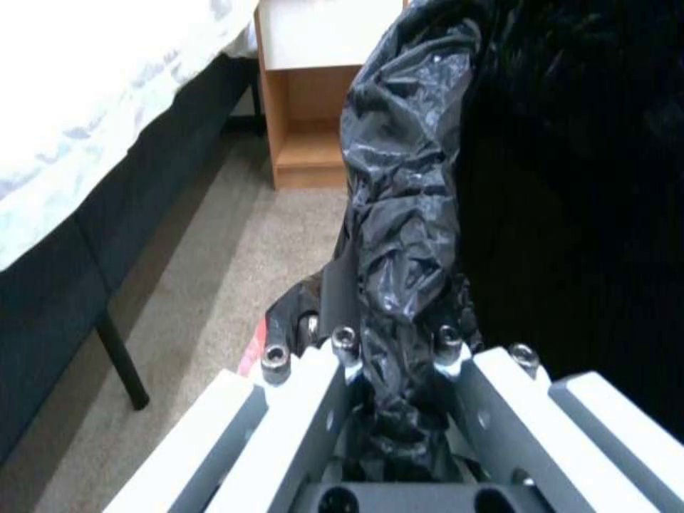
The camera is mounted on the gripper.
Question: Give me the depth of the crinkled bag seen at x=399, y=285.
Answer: 0.10 m, roughly.

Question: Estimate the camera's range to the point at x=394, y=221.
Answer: That's 0.10 m.

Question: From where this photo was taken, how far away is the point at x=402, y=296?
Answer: 0.10 m or so.

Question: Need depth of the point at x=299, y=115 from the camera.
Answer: Roughly 1.22 m from the viewpoint.

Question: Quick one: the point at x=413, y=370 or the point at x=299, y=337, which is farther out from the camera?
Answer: The point at x=299, y=337, by depth.

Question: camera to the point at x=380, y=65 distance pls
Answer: The point at x=380, y=65 sits about 0.12 m away.

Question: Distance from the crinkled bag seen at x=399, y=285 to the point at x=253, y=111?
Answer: ~1.36 m

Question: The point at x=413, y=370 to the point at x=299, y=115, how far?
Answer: ~1.21 m

